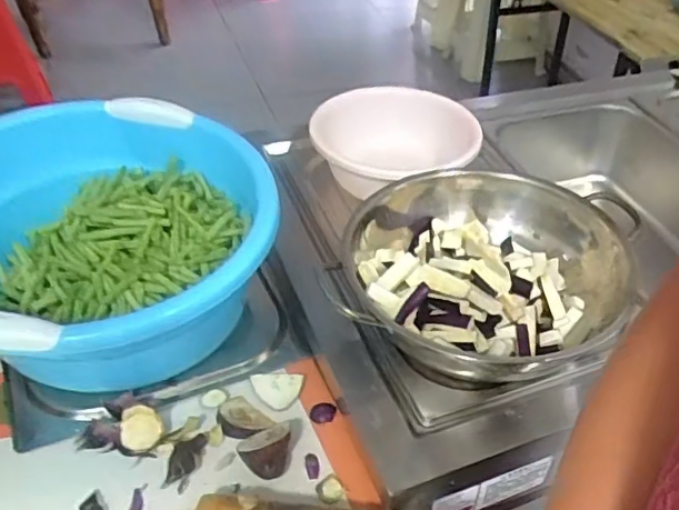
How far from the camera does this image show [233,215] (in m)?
0.796

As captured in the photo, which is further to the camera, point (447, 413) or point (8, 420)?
point (8, 420)

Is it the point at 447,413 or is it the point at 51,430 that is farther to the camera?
the point at 51,430

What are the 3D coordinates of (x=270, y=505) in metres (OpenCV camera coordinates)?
(-0.064, 0.238, 0.579)

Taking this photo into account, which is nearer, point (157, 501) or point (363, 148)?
point (157, 501)

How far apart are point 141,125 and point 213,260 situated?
0.657 ft

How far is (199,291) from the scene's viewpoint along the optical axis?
615mm

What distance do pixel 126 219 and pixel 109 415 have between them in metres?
0.233

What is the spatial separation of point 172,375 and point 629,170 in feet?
3.289

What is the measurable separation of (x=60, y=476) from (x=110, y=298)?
19.5 cm

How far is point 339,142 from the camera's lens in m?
0.960

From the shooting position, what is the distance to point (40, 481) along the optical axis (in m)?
0.644

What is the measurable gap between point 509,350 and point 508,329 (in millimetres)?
26

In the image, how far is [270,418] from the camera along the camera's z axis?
696 millimetres

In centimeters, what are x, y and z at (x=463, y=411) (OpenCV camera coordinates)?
(13.1, 16.5, 62.6)

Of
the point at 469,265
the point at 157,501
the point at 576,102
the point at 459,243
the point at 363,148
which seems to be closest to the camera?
the point at 157,501

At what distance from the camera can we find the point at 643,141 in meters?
1.268

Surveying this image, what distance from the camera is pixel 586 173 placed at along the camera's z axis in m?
1.325

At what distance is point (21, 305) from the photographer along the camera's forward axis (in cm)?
73.5

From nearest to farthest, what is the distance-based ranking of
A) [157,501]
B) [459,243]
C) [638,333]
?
1. [638,333]
2. [157,501]
3. [459,243]

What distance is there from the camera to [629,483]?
305 mm

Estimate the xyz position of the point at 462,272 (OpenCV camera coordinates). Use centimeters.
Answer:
(13.8, 2.1, 68.0)

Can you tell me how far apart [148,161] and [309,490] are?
46.6cm
